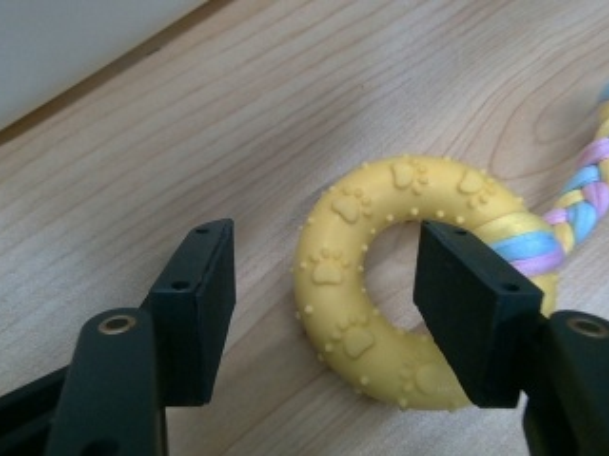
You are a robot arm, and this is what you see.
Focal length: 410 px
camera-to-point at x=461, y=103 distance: 147 millimetres
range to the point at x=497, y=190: 101 millimetres
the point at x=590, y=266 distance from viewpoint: 134 millimetres
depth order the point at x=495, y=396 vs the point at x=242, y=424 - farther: the point at x=242, y=424
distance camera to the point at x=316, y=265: 94 millimetres
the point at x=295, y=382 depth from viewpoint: 117 millimetres
